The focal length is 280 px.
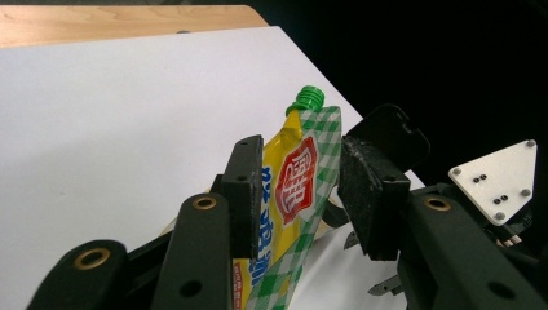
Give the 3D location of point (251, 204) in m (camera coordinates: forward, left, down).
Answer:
(0.077, 0.006, 0.014)

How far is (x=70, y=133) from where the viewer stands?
0.263 m

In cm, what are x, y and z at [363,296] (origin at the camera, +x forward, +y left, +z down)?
(34.5, -11.1, 17.5)

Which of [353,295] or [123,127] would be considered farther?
[353,295]

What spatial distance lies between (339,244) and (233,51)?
351mm

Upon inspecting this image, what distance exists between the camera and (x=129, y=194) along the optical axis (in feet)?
0.858

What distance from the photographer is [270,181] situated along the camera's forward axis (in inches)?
6.02

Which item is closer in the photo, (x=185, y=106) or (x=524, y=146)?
(x=524, y=146)

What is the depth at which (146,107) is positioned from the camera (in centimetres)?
32.4

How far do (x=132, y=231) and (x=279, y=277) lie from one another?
0.167 metres

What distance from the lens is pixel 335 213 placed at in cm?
27.3

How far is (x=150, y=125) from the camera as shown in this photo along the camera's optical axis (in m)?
0.314

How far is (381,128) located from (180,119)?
0.234 metres

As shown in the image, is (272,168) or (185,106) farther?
(185,106)

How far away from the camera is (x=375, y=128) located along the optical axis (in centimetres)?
30.7

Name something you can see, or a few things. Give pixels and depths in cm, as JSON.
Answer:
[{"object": "green cap", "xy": [308, 98], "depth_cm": 16.6}]

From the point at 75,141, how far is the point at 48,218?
0.252 ft

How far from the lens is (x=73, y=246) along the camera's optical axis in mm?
218
